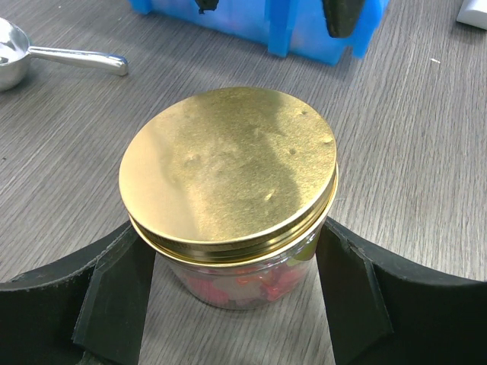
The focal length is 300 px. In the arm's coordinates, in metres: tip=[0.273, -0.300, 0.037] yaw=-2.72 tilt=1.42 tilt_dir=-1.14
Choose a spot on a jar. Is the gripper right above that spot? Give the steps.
Jar: pixel (229, 176)
Where the gripper would land: (237, 220)
Error right in the picture ≈ -0.001 m
Error up in the picture ≈ -0.006 m (as if seen from straight overhead; perspective puts the point's pixel above the landing spot)
Picture right, in the arm's axes = (cos(yaw), sin(yaw)) = (cos(-2.72), sin(-2.72)) = (-0.912, -0.409)
Picture up, in the arm's axes = (-sin(yaw), cos(yaw)) = (0.409, -0.912)
Move = error right × picture right + error up × picture up = -0.001 × (-0.912, -0.409) + (-0.006) × (0.409, -0.912) = (-0.002, 0.006) m
Goal = tip + move = (0.273, -0.300) + (-0.002, 0.006) = (0.271, -0.294) m
Length of the move = √((-0.002)² + 0.006²) = 0.006 m
Lined up (within 0.02 m)? 0.006 < 0.02, so yes
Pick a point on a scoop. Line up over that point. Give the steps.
Scoop: pixel (17, 51)
Where the gripper would land: (237, 220)
Error right in the picture ≈ -0.161 m
Error up in the picture ≈ 0.134 m
Picture right, in the arm's axes = (cos(yaw), sin(yaw)) = (cos(-2.72), sin(-2.72)) = (-0.912, -0.409)
Picture up, in the arm's axes = (-sin(yaw), cos(yaw)) = (0.409, -0.912)
Move = error right × picture right + error up × picture up = -0.161 × (-0.912, -0.409) + 0.134 × (0.409, -0.912) = (0.202, -0.056) m
Goal = tip + move = (0.273, -0.300) + (0.202, -0.056) = (0.475, -0.356) m
Length of the move = √(0.202² + (-0.056)²) = 0.210 m
Lined up to begin with (within 0.02 m)? 0.210 ≥ 0.02, so no
